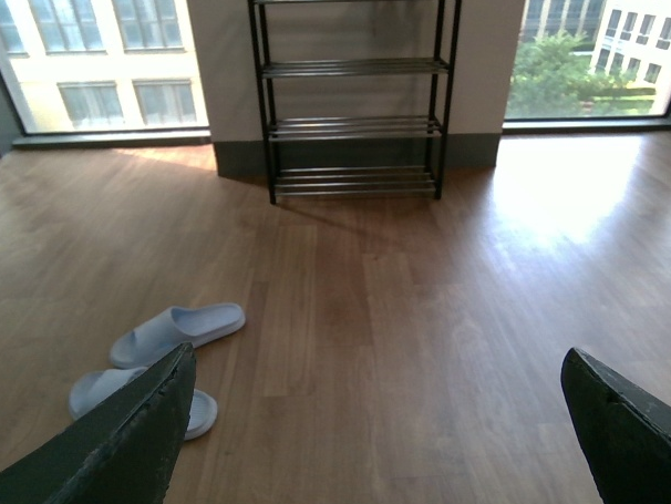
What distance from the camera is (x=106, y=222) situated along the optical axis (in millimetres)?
1242

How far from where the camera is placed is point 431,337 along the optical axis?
826mm

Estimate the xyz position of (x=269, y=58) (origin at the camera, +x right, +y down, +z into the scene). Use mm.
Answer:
(-181, -534, 1223)

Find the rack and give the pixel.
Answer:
(354,126)

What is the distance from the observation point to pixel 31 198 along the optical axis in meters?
1.391

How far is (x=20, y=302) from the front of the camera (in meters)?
0.935

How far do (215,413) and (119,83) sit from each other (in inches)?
56.87

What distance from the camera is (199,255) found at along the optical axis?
108.3cm

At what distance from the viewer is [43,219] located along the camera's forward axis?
4.130 feet

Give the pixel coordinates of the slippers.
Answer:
[105, 389]

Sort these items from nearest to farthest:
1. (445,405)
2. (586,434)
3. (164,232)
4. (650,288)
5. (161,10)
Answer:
(586,434)
(445,405)
(650,288)
(164,232)
(161,10)

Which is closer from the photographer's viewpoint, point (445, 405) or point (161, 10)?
point (445, 405)

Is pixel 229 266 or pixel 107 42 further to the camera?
pixel 107 42

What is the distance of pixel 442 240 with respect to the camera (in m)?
1.127

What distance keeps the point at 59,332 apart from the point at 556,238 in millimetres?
1150

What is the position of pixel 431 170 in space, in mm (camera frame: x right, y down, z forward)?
(313, -267, 1439)

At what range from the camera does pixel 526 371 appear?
75.0 cm

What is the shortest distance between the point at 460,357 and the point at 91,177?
1.365 metres

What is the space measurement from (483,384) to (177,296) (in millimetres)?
634
